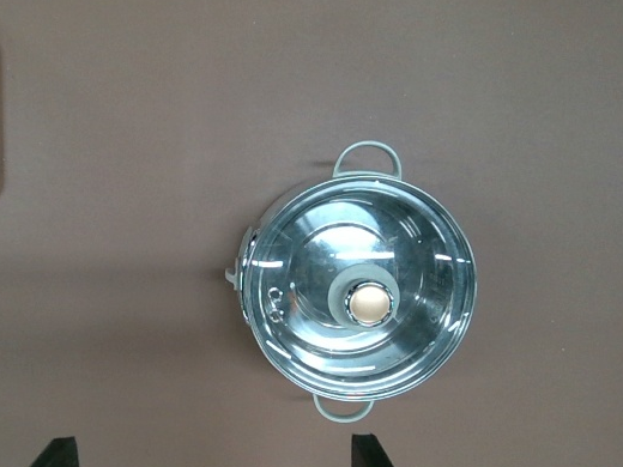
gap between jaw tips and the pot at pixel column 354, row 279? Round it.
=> 0.31 meters
